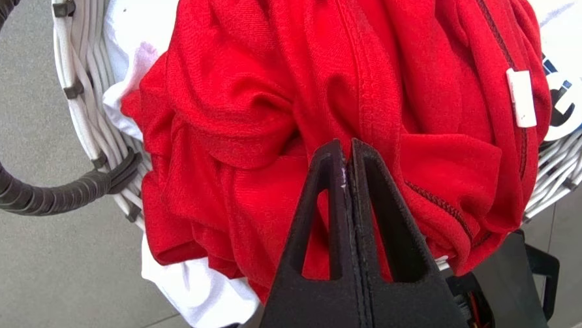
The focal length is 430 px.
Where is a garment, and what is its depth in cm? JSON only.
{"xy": [354, 34], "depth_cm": 14.2}
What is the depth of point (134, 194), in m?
0.240
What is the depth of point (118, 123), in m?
0.221
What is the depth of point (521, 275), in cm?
54.2
